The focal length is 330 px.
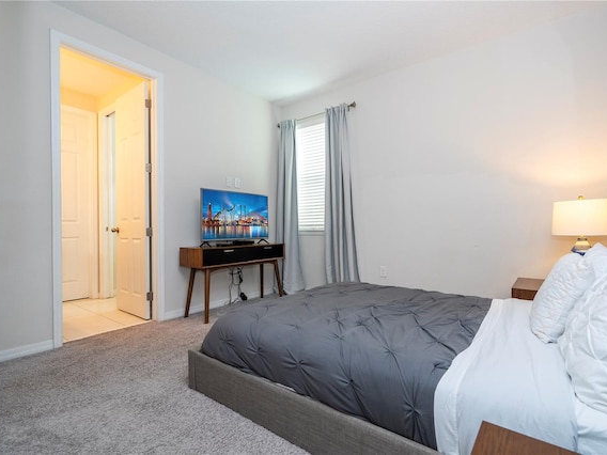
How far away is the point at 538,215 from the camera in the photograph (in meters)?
2.88

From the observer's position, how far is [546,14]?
270cm

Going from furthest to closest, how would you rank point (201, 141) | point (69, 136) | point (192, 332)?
1. point (69, 136)
2. point (201, 141)
3. point (192, 332)

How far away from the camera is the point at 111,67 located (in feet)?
10.3

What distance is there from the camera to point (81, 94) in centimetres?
449

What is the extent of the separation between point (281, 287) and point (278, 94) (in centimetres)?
259

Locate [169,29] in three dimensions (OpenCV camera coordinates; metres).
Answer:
(-1.21, -1.79, 2.98)

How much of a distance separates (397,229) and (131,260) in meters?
2.98

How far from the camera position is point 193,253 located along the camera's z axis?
3.35 m

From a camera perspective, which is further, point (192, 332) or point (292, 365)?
point (192, 332)

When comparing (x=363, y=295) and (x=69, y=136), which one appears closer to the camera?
(x=363, y=295)

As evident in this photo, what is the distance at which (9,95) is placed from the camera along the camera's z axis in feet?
8.07

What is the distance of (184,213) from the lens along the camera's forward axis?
11.9 ft

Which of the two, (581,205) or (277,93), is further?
(277,93)

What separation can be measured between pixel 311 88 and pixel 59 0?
2.55 m

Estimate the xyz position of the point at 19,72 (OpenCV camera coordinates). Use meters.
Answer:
(-2.14, -1.17, 2.51)

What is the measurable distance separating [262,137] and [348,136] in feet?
4.04

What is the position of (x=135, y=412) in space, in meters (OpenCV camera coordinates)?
(-0.88, 0.97, 1.72)

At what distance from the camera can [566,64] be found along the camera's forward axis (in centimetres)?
274

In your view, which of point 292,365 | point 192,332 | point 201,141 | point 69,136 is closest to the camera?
point 292,365

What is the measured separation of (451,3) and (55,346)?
4.21 metres

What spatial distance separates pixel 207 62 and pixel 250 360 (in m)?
3.24

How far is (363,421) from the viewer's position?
1.21 m
